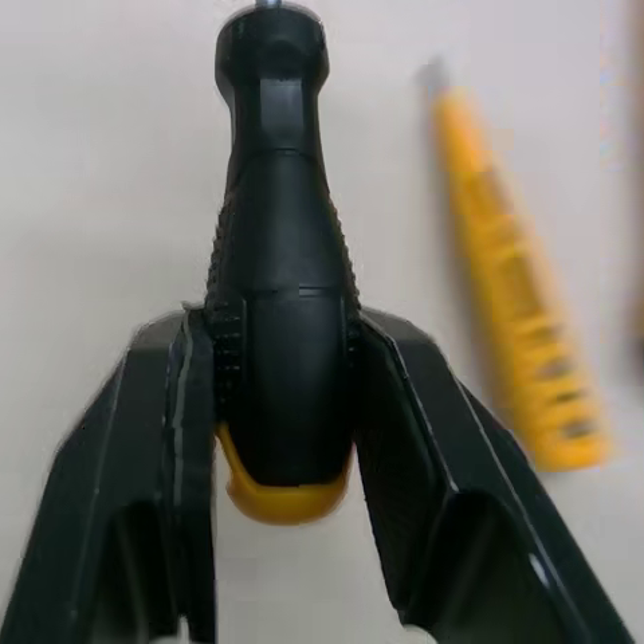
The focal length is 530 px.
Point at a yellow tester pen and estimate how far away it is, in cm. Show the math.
Pixel: (538, 372)
Endpoints: (472, 280), (537, 254)
Size in pixels = √((537 − 472)² + (280 − 254)²) = 70 px
True size ≈ 1.8 cm
Distance from the camera = focal length × true size ÷ size in pixels = 530 × 1.8 ÷ 70 = 13.6 cm
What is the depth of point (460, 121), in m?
0.155
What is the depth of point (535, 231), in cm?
14.2
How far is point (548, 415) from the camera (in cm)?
12.4
